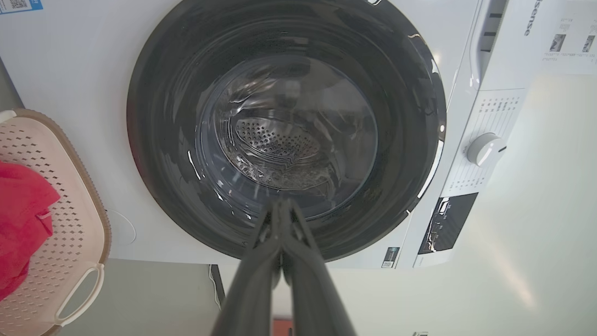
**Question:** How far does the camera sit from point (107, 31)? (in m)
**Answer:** 0.351 meters.

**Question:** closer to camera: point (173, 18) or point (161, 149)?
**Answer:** Point (173, 18).

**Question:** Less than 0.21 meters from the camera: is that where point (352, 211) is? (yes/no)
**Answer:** No.

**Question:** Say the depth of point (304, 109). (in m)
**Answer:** 0.432 meters.

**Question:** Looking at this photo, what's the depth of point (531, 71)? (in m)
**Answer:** 0.378 meters.

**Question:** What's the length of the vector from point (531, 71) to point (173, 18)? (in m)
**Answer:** 0.492 meters.

